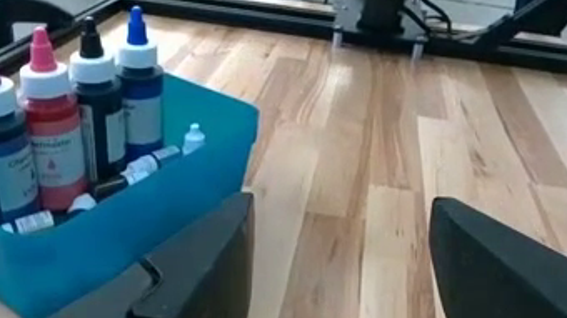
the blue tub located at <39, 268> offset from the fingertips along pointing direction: 11.8 cm
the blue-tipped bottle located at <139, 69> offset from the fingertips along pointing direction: 27.6 cm
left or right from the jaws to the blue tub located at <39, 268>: left
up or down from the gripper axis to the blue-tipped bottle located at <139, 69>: down
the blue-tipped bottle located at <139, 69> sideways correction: left 12.8 cm
